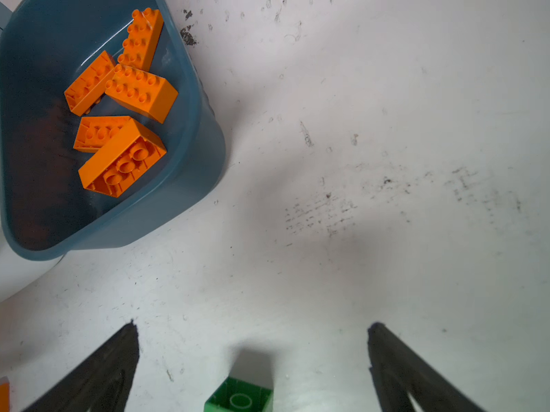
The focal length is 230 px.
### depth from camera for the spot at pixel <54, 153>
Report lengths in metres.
approx. 0.192 m

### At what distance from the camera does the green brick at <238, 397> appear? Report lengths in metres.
approx. 0.138 m

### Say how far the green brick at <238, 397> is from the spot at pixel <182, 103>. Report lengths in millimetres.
approx. 214 mm

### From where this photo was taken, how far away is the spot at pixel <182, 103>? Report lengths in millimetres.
approx. 201 mm

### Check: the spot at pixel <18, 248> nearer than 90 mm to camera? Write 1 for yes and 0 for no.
0

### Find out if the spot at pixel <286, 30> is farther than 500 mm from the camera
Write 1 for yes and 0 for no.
0

